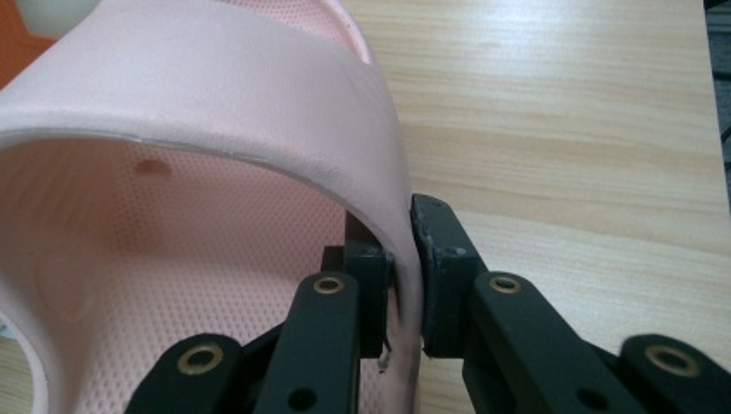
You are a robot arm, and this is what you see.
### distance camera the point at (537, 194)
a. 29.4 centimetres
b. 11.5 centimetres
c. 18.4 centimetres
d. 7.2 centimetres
c

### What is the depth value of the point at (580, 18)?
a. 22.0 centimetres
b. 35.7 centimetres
a

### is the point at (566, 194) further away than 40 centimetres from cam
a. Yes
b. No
b

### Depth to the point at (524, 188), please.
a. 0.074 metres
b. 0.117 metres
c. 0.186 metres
c

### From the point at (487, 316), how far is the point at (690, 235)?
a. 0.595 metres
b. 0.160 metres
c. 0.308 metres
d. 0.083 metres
b

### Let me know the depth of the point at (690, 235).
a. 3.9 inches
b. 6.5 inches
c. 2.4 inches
b

